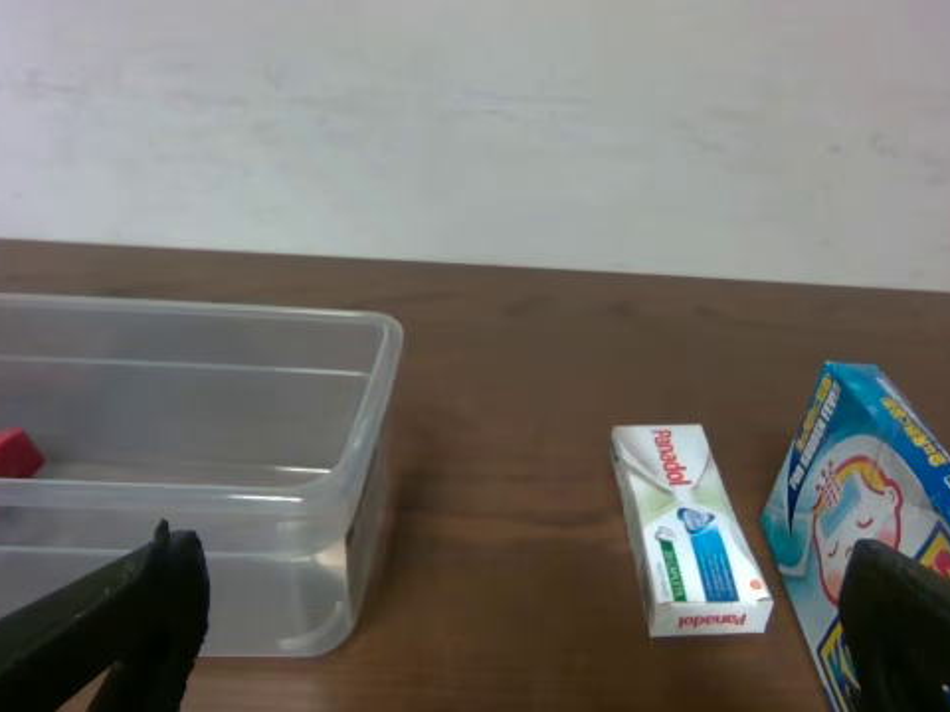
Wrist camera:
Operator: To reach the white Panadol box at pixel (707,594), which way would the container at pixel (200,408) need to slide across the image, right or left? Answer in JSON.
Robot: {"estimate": "right"}
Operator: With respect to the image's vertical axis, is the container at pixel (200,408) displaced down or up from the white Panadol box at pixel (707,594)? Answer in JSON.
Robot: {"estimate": "up"}
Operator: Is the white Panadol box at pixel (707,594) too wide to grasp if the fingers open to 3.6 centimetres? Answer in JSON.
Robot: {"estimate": true}
